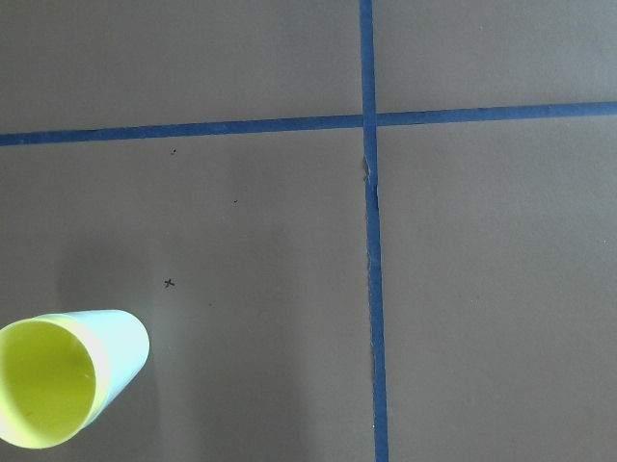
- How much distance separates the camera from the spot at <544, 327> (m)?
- I'd say 0.343 meters.
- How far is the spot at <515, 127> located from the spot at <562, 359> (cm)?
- That's roughly 18.3 centimeters.
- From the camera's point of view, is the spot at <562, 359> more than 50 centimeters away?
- No
